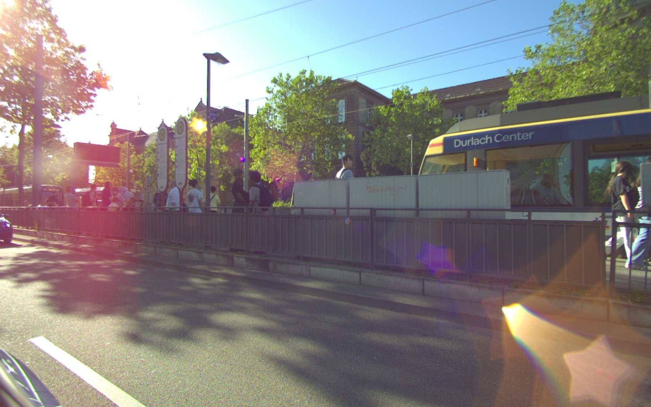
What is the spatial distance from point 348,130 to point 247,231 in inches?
1527

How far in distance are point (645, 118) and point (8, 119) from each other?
77.4 ft

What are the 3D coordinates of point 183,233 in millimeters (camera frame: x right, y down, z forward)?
(-3406, 696, 8559)

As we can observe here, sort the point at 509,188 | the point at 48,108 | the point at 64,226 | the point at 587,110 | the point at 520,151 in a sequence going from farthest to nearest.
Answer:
the point at 48,108 > the point at 64,226 > the point at 520,151 > the point at 587,110 > the point at 509,188

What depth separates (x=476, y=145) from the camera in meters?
8.26

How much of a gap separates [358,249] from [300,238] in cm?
120

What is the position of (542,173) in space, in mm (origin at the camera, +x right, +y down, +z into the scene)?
(4390, -602, 7493)

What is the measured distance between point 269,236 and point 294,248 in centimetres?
66

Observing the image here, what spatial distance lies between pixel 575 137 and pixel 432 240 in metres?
4.39

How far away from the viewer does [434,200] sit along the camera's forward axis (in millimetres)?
5189

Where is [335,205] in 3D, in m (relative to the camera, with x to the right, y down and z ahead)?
(0.15, 0.03, 6.15)

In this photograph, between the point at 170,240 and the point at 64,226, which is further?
the point at 64,226

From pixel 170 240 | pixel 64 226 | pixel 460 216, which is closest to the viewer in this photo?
pixel 460 216

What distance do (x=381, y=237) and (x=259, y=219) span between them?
8.57 ft

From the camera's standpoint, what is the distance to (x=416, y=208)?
17.1 ft

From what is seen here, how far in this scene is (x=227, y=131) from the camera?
51.0 m

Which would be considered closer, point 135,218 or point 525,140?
point 525,140

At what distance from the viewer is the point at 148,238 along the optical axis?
9419 mm

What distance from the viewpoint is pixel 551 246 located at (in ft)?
14.2

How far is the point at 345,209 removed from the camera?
604 cm

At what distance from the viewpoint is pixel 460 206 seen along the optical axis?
5.01 metres

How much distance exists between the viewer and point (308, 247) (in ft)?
20.7

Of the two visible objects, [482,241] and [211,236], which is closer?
[482,241]
